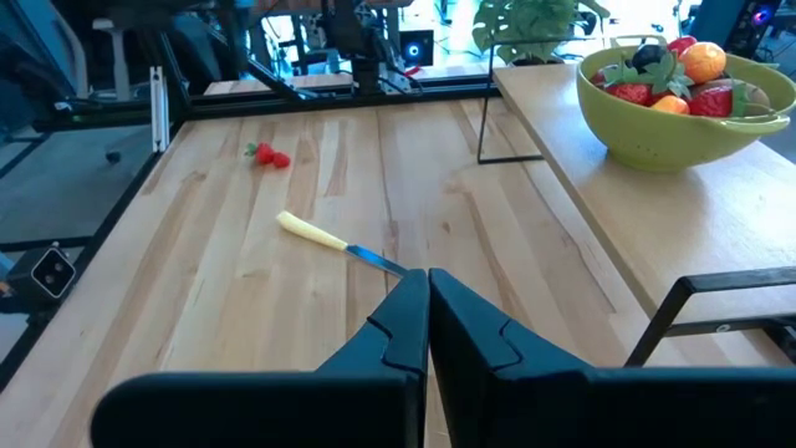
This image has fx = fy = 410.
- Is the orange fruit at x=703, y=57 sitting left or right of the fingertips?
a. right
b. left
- a. right
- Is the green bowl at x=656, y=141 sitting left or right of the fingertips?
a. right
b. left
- a. right
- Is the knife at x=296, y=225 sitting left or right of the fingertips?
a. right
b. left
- b. left
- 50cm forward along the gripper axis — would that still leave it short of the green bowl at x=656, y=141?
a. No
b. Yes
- a. No
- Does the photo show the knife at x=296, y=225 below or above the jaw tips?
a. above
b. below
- a. above
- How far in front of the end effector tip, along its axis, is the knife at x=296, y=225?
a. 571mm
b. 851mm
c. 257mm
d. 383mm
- d. 383mm
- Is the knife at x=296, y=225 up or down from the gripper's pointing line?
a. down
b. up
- a. down
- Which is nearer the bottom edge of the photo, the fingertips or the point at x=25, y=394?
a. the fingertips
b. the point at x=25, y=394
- b. the point at x=25, y=394
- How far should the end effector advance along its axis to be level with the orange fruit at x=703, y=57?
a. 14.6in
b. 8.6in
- b. 8.6in
